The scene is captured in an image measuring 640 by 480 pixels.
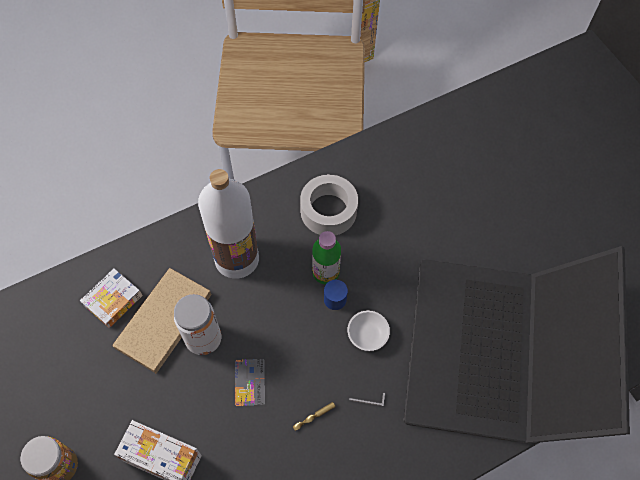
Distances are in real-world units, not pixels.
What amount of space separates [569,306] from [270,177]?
64.5 cm

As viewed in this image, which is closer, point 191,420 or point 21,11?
point 191,420

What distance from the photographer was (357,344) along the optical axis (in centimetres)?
137.9

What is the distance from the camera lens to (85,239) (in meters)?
2.506

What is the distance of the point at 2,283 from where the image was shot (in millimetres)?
2433

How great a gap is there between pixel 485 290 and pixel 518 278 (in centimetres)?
7.1

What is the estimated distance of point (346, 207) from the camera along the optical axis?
4.816 ft

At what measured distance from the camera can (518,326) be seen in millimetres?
1398

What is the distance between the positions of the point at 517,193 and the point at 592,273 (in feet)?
0.914

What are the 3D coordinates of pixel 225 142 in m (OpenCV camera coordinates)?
(-0.272, -0.281, 2.138)

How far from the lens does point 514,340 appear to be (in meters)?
1.386

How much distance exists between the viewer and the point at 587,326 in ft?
4.225

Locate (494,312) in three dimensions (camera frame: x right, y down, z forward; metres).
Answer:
(0.332, 0.138, 1.410)

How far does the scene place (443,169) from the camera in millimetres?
1565

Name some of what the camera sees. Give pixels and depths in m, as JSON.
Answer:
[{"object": "jar", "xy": [197, 324], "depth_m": 1.255}]

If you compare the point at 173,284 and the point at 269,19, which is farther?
the point at 269,19

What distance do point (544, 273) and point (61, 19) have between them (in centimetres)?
229.6

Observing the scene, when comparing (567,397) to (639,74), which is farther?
(639,74)
